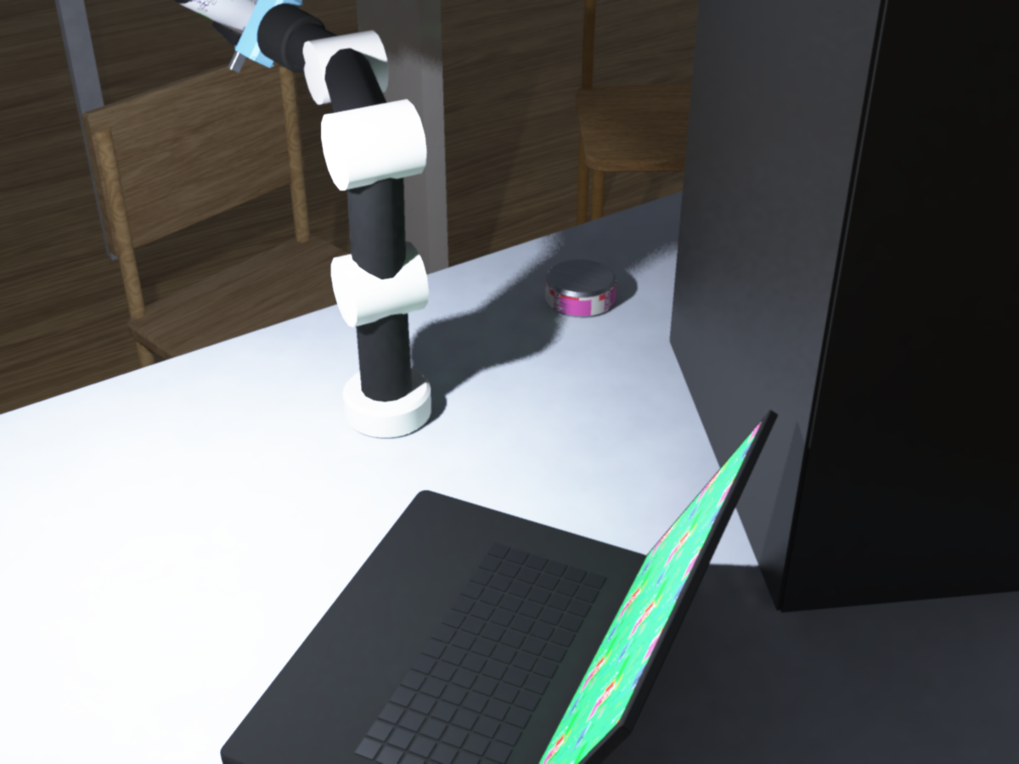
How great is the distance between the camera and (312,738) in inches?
40.68

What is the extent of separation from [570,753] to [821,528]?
0.33m

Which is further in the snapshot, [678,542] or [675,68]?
[675,68]

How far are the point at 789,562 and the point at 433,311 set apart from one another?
59.7 centimetres

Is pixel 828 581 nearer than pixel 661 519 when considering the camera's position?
Yes

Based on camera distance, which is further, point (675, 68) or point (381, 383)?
point (675, 68)

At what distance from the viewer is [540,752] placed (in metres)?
1.02

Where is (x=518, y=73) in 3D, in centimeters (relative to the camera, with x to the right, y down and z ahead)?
(3.0, -104.4, 441.7)

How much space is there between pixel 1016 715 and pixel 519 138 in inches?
123.25

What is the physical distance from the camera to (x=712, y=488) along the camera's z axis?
107.9 cm

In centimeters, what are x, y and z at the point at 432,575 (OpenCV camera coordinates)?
(-7.0, 17.6, 118.1)

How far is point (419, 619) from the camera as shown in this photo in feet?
3.73

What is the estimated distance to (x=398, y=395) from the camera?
1356 mm

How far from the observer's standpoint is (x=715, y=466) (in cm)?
132.7

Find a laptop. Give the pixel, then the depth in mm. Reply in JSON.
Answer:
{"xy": [490, 639], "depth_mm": 1118}

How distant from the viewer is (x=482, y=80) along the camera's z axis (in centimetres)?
437.0

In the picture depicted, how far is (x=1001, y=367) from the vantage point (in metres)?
1.03

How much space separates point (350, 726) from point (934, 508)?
52.0cm
